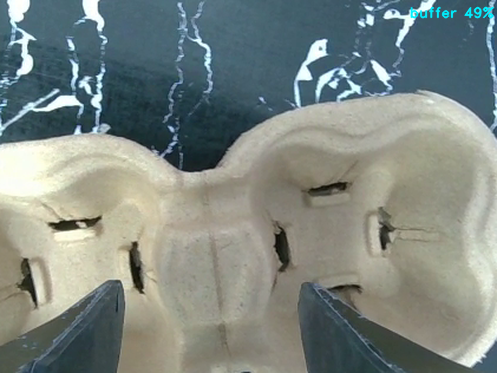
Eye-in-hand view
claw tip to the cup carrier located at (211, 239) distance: 24 mm.
